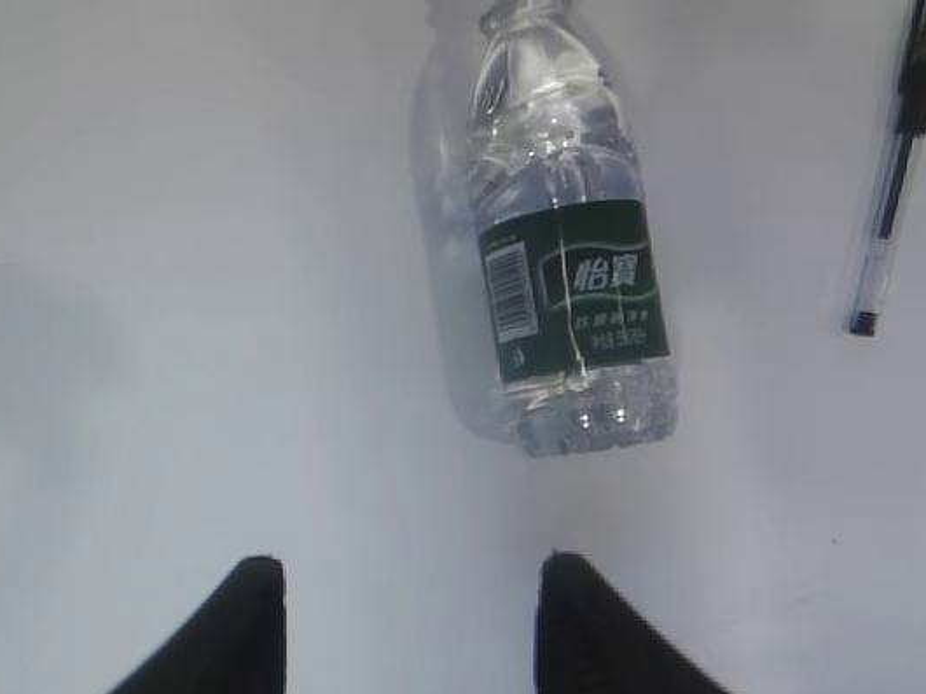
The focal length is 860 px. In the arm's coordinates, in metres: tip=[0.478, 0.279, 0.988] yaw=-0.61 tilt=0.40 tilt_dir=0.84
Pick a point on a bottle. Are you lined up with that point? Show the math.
Bottle: at (554, 179)
Spot straight below the gripper: (376, 490)
Offset right in the picture ≈ 0.056 m
Offset up in the picture ≈ 0.108 m
Picture right, in the arm's axes = (cos(yaw), sin(yaw)) = (cos(-0.61), sin(-0.61)) = (0.820, -0.573)
Picture up, in the arm's axes = (-sin(yaw), cos(yaw)) = (0.573, 0.820)
Move = offset right · picture right + offset up · picture up = 0.056 · (0.820, -0.573) + 0.108 · (0.573, 0.820) = (0.108, 0.056) m
Goal = tip + move = (0.478, 0.279) + (0.108, 0.056) = (0.586, 0.335) m
Distance to move = √(0.108² + 0.056²) = 0.122 m
Lined up (within 0.02 m)? 0.122 ≥ 0.02, so no
